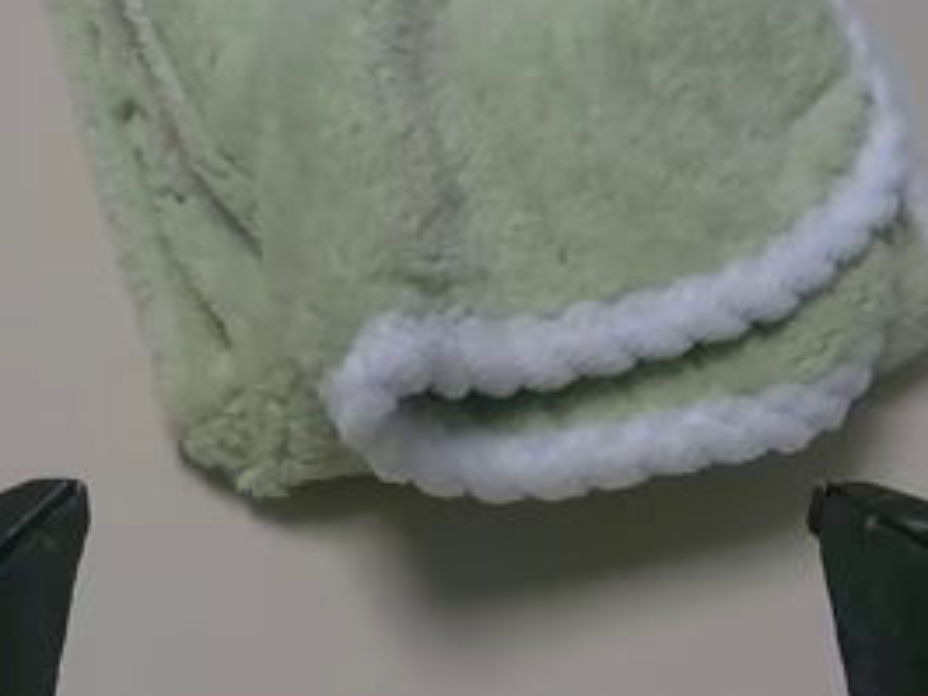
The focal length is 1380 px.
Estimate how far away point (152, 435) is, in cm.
22.4
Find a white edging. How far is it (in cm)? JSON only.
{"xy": [407, 358], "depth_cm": 17.8}
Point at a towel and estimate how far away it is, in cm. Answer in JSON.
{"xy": [502, 141], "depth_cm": 20.2}
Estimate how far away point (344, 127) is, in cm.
19.4
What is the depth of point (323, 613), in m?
0.208
